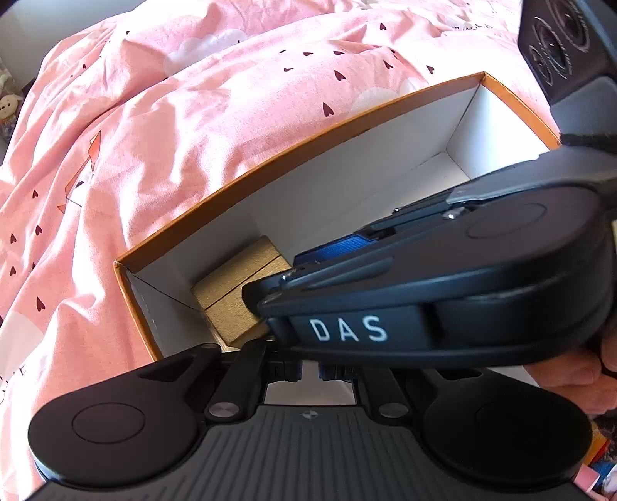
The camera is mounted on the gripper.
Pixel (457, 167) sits 10.5 in from the camera.
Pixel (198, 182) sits 9.1 in from the camera.
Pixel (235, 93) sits 10.8 in from the camera.
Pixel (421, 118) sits 7.3 in from the camera.
